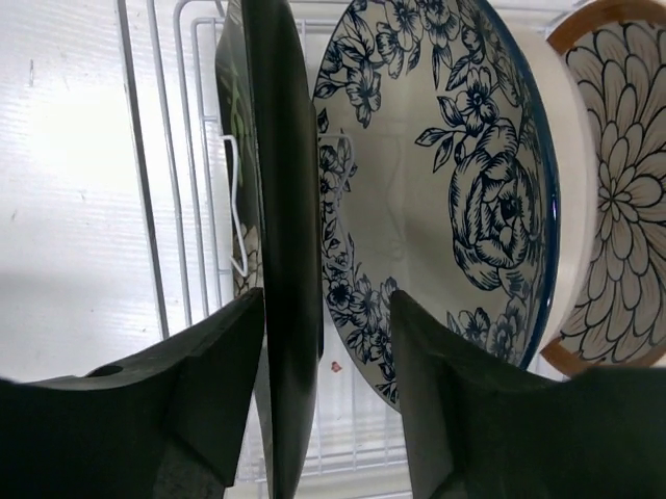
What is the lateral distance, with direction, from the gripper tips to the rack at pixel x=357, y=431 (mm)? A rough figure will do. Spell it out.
Right twenty millimetres.
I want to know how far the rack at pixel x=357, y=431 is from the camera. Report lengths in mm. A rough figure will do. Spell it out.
Three hundred eighty millimetres.
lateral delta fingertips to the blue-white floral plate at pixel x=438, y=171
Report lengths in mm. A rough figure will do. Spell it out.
Right forty-nine millimetres.
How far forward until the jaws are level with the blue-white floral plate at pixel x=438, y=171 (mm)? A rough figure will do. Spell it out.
Sixty-five millimetres.
